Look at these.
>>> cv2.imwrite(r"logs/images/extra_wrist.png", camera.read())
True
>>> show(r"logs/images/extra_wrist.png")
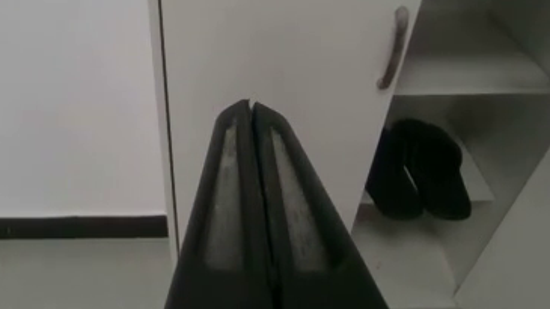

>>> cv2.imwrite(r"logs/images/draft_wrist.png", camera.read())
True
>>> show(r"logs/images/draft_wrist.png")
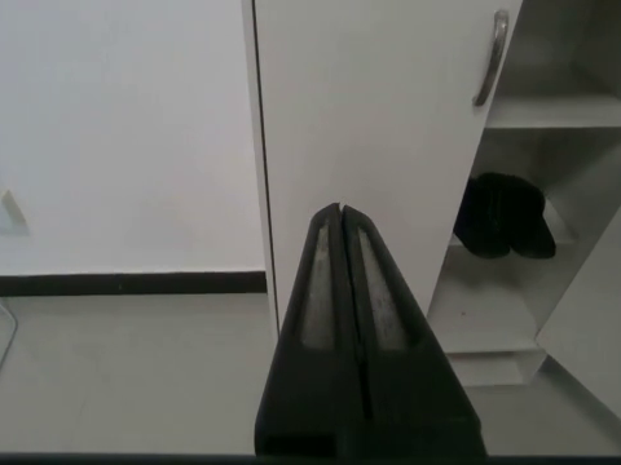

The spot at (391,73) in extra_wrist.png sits 18.0 in from the camera.
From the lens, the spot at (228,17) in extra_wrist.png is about 15.4 in away.
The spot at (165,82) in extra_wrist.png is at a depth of 16.5 in.
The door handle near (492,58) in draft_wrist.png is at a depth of 14.4 in.
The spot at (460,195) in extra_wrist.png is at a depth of 27.5 in.
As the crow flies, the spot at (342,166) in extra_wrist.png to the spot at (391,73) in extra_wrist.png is 4.9 in.
